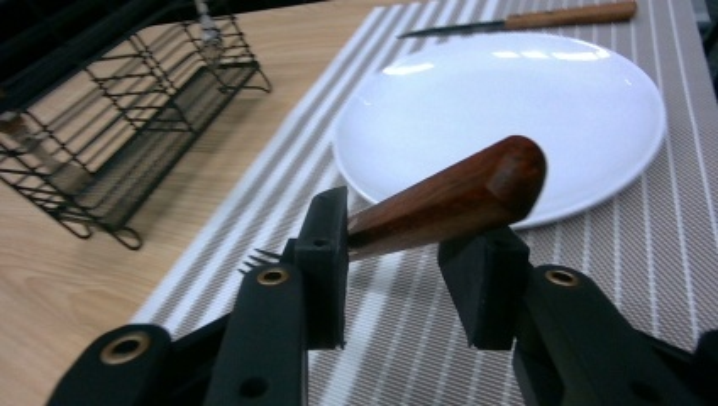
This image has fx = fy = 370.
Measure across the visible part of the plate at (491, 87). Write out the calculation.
Physical size: about 19.8 cm
Edge pixels: (331, 131), (664, 131)
Size in pixels = 664 - 331 = 333 px
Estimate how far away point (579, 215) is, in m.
0.193
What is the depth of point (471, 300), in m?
0.082
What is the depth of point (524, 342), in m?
0.074
